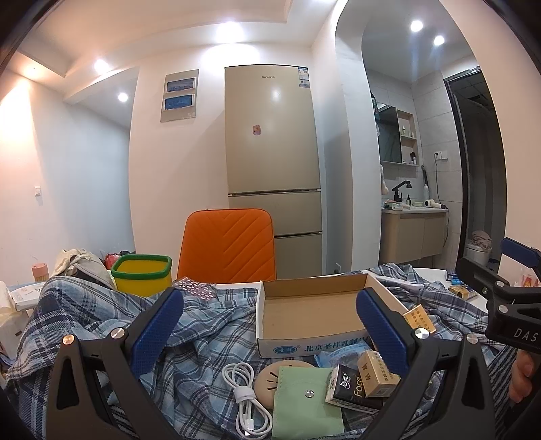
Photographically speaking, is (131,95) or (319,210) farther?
(131,95)

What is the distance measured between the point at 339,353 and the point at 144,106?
209.4 cm

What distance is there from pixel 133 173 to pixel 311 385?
189.5cm

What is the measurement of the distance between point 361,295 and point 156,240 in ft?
5.97

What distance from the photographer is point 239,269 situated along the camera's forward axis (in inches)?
27.62

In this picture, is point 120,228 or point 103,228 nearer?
point 103,228

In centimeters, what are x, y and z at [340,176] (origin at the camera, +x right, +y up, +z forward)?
(51.0, 37.7, 140.9)

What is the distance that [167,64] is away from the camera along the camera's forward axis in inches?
52.04

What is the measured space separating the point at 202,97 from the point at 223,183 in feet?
2.62

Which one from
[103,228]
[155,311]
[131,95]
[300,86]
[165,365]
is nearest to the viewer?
[155,311]

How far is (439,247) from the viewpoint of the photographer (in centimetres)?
145.0

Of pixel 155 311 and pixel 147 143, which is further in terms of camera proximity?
pixel 147 143

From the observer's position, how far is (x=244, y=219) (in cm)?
71.6

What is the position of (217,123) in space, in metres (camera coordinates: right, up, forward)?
(-0.430, 0.859, 1.502)

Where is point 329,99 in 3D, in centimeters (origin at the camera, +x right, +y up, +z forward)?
(47.0, 102.2, 137.4)

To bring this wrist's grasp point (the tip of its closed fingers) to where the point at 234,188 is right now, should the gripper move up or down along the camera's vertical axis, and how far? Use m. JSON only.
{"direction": "up", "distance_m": 0.250}

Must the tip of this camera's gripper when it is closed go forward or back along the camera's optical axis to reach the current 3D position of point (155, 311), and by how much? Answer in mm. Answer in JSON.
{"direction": "back", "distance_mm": 53}

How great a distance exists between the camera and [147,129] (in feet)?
4.67

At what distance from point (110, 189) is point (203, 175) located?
2175mm

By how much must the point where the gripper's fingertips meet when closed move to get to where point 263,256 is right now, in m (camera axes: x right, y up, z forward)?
(-0.021, -0.056, 0.550)

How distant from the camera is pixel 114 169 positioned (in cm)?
254.2

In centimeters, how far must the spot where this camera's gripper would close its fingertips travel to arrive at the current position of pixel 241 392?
15.4

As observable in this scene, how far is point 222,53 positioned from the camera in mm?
1376

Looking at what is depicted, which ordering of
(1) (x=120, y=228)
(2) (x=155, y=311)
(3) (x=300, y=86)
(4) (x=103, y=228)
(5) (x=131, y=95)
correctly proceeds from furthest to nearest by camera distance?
1. (1) (x=120, y=228)
2. (4) (x=103, y=228)
3. (5) (x=131, y=95)
4. (3) (x=300, y=86)
5. (2) (x=155, y=311)

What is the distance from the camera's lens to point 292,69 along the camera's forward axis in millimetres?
1020

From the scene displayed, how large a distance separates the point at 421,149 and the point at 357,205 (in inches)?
54.04

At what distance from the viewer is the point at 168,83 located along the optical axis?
136.7 centimetres
